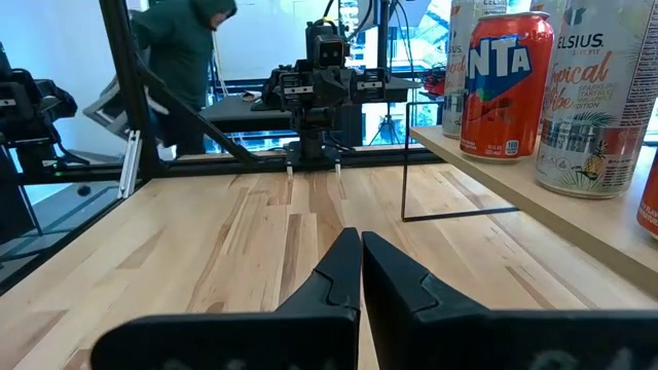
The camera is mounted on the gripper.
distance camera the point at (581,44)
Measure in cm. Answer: I'd estimate 20.1 cm.
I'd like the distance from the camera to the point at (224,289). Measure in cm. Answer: I'd say 37.7 cm.
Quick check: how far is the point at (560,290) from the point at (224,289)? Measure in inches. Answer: approx 14.6 in
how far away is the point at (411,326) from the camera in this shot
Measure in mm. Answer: I'd estimate 58 mm.
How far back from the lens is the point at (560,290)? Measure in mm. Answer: Close to 357 mm.
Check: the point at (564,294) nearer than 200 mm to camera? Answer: No
